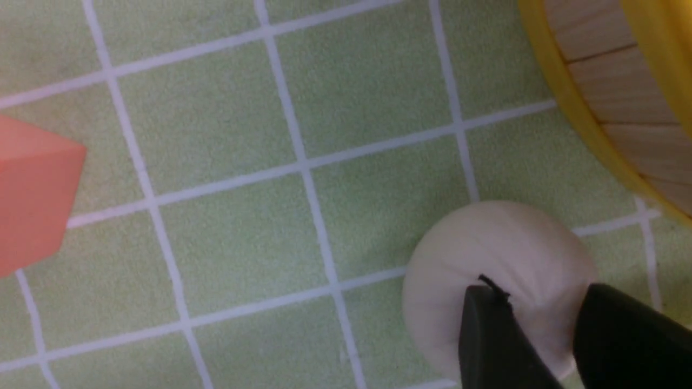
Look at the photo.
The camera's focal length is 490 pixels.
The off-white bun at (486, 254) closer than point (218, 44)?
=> yes
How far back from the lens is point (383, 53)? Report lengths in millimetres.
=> around 145 mm
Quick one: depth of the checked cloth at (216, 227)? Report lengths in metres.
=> around 0.154 m
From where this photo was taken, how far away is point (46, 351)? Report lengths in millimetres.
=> around 161 mm
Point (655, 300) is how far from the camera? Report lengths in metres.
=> around 0.153 m
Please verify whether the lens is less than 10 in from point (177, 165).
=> yes
